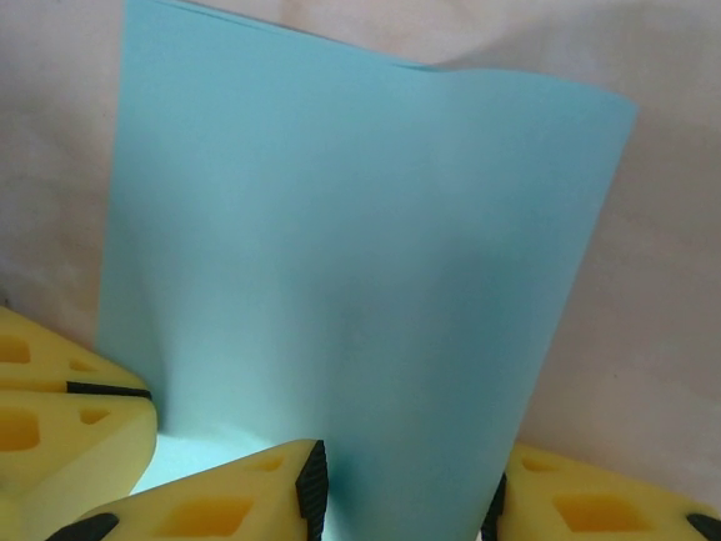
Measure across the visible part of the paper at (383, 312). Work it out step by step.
True size: about 9.0 cm
Opposite edges: (104, 253), (548, 348)
Size in pixels = sqrt((548 - 104)^2 + (348 - 253)^2) = 454 px
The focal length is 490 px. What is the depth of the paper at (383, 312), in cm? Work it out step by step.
Depth = focal length * true size / size in pixels = 490 * 9.0 / 454 = 9.7 cm
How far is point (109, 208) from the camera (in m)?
0.099
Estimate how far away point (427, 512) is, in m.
0.091
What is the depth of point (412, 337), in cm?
8.9
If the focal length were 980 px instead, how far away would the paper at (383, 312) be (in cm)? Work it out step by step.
Depth = focal length * true size / size in pixels = 980 * 9.0 / 454 = 19.4 cm
